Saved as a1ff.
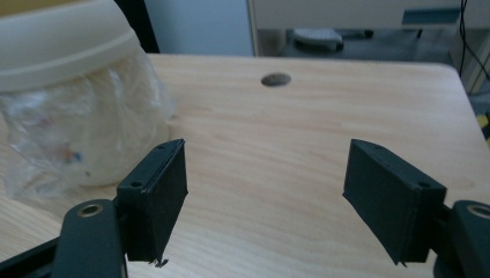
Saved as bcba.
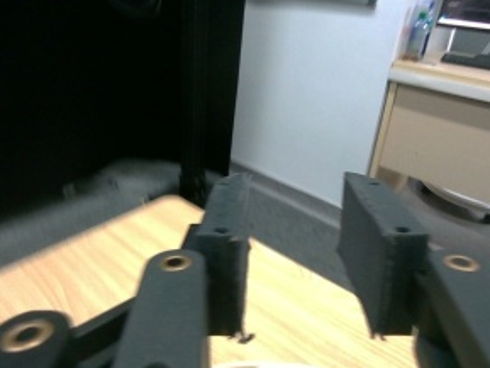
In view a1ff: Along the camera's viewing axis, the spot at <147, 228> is 0.07 metres out.
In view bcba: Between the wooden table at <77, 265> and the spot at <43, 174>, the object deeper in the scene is the spot at <43, 174>.
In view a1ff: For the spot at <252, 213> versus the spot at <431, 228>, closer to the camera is the spot at <431, 228>.
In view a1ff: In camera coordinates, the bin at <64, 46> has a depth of 0.19 metres.
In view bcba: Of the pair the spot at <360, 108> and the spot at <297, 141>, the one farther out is the spot at <297, 141>.
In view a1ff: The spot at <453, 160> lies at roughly 0.23 metres from the camera.
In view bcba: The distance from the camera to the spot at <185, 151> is 1.67 metres.
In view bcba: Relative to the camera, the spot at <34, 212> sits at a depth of 1.67 metres.
